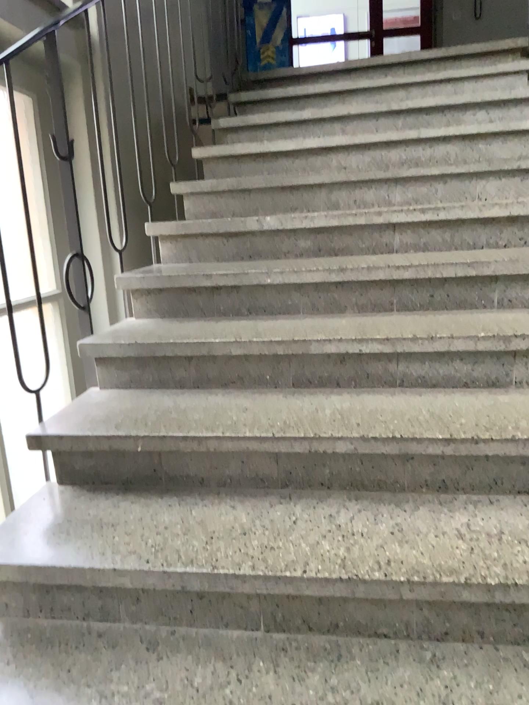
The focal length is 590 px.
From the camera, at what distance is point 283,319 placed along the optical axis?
1.81 metres

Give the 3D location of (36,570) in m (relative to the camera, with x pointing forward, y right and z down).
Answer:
(1.24, -0.48, 0.48)

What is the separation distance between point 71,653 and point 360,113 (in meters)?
2.58

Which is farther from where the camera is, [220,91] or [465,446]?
[220,91]

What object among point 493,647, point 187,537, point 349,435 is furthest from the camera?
point 349,435

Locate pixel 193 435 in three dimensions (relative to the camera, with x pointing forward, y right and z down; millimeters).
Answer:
(1453, -175, 224)

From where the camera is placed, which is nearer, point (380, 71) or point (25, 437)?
point (25, 437)

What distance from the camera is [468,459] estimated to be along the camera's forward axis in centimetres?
135

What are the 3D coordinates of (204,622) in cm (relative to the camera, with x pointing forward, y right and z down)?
(122, -12, 58)

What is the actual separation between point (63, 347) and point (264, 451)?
5.24 feet

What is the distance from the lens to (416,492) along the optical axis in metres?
1.41

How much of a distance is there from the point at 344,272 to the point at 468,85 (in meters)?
1.66

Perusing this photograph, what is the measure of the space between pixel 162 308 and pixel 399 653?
1344mm

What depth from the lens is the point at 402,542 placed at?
1.21m

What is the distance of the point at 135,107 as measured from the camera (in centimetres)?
314

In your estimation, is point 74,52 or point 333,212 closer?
point 74,52

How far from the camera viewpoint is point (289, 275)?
1921 millimetres

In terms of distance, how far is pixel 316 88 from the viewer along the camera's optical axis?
3318 mm

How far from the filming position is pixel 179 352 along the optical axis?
173 cm

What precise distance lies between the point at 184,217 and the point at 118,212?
0.41 m

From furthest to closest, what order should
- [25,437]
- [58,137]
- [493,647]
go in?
[58,137] → [25,437] → [493,647]

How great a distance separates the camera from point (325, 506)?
4.55ft

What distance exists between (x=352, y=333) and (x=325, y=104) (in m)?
1.87
